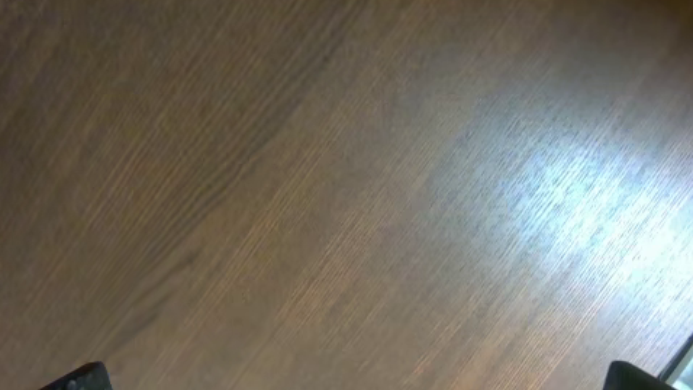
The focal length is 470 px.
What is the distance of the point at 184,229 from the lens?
311 millimetres

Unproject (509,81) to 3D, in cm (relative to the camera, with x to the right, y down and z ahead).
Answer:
(11.3, -7.8, 32.4)

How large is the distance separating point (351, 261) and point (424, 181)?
0.076m

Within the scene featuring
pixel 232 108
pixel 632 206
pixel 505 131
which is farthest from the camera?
pixel 632 206

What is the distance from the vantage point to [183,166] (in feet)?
0.996

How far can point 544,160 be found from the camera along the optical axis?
0.338 meters

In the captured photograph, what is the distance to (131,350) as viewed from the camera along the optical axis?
12.59 inches

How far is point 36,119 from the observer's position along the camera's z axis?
0.287 metres

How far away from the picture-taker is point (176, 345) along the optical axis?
0.324 meters

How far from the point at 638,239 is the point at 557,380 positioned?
131 millimetres

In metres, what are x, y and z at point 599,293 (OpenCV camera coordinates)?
(0.202, 0.079, 0.365)

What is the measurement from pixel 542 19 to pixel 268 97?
193 millimetres

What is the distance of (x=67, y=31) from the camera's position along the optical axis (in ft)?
0.922

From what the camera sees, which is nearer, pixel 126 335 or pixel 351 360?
pixel 126 335

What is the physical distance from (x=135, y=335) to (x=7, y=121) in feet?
0.506

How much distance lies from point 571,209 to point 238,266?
0.812ft

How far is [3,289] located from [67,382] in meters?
0.278

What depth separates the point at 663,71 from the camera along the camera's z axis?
0.339m

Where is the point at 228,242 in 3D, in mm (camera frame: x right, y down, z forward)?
(-79, 32, 316)

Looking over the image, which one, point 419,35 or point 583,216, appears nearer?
point 419,35

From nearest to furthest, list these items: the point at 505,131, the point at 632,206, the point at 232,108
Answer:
the point at 232,108, the point at 505,131, the point at 632,206

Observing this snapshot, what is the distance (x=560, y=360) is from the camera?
37.2cm

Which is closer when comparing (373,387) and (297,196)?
(297,196)
